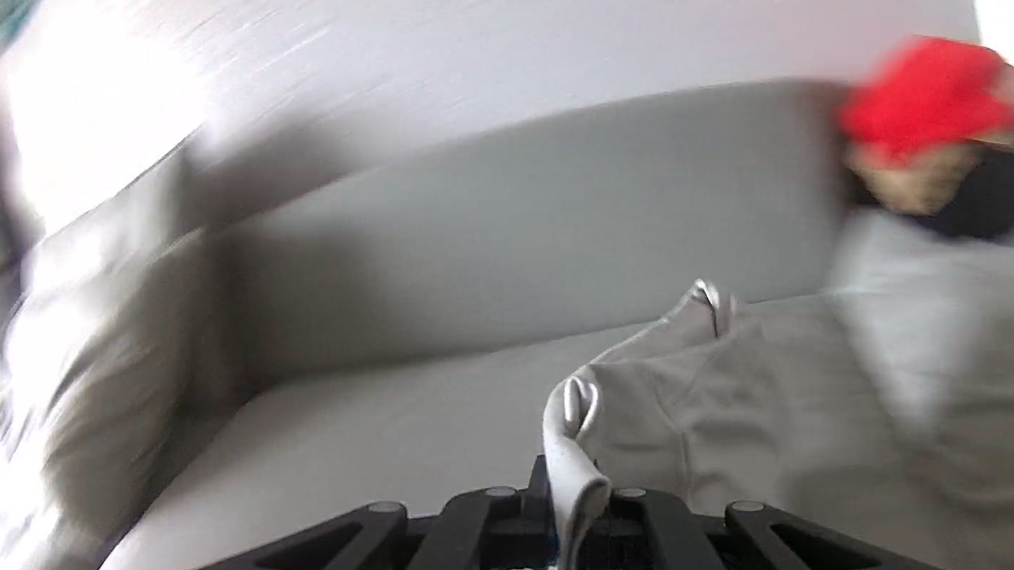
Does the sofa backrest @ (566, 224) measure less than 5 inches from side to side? no
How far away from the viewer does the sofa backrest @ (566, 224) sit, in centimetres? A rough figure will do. It's roughly 57 centimetres from the lens.
